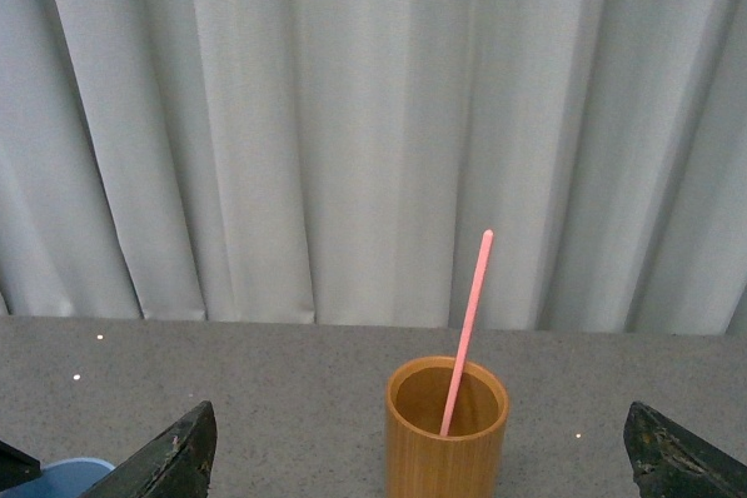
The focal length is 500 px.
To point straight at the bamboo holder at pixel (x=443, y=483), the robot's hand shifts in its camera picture down.
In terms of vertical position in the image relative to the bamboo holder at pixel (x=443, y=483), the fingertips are further up.
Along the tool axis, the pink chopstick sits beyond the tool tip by 217 mm.
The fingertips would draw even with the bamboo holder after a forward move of 142 mm.
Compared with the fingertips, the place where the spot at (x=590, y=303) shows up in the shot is higher.
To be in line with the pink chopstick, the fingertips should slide 60 mm right.
